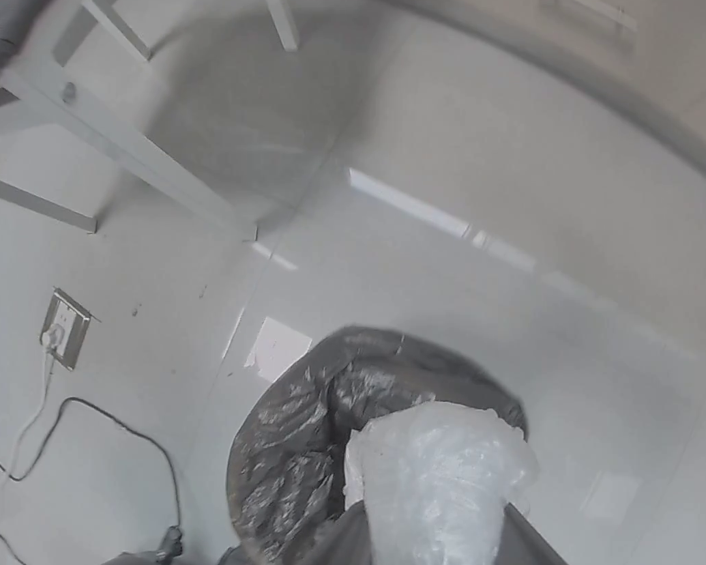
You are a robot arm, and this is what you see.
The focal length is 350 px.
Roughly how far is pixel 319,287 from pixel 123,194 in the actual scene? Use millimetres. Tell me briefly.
About 413 mm.
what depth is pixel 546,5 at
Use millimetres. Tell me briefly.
That's 381 mm.
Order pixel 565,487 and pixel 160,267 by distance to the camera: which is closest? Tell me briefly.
Pixel 565,487 is in front.
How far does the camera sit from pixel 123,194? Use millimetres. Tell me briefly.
I'd say 593 mm.
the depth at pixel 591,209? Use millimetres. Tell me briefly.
490 mm.
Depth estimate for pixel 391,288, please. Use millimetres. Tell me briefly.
Maybe 512 mm.
